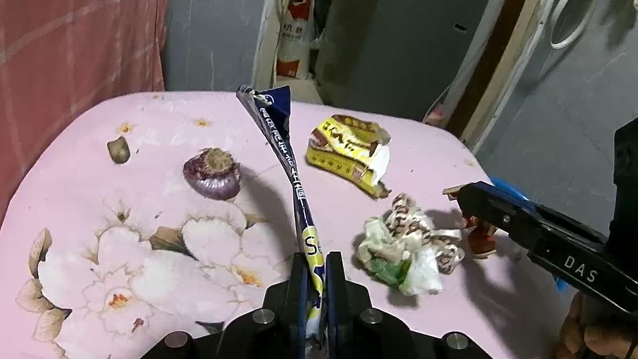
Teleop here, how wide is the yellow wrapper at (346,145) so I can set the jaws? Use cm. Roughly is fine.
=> I'd say 6 centimeters.
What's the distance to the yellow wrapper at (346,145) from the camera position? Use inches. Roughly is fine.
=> Looks like 9 inches.
